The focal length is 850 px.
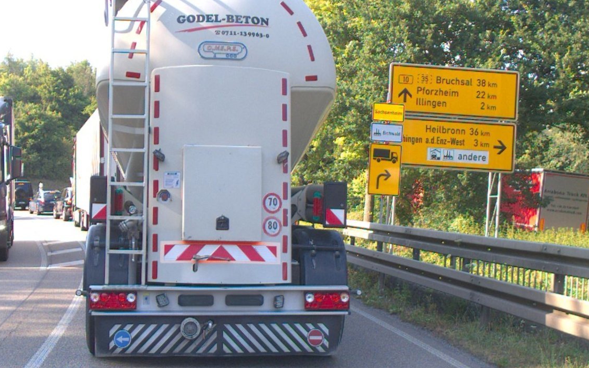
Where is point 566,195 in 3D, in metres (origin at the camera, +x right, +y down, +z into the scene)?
(13.24, 0.55, 42.47)

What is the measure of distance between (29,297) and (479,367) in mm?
7198

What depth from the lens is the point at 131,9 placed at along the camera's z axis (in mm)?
9973

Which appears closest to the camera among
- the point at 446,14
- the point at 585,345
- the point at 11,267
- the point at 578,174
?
the point at 585,345

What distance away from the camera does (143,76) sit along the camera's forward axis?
8.08 m

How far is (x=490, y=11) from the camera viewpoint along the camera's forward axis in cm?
2593

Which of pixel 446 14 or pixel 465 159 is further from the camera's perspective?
pixel 446 14

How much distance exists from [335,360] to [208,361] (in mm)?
1263

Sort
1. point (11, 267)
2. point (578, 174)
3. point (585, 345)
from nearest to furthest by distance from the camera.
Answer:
point (585, 345) → point (11, 267) → point (578, 174)

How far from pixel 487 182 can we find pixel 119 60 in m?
17.5

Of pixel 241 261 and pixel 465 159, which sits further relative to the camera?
pixel 465 159

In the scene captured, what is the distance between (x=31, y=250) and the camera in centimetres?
2339

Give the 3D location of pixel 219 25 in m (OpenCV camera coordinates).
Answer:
(-0.72, -1.43, 8.08)

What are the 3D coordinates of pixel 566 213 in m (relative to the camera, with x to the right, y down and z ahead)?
(13.22, 1.38, 42.47)

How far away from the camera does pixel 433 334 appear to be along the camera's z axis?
10196 mm

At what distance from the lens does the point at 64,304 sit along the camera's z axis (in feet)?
39.1

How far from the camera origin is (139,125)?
27.6ft

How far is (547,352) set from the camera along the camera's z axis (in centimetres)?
832

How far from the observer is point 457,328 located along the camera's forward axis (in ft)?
33.5

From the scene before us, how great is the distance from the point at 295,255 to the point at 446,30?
1999 cm

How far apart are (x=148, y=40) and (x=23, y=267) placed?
37.0ft

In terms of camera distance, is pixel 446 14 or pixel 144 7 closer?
pixel 144 7

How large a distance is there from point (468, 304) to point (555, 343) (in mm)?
2171
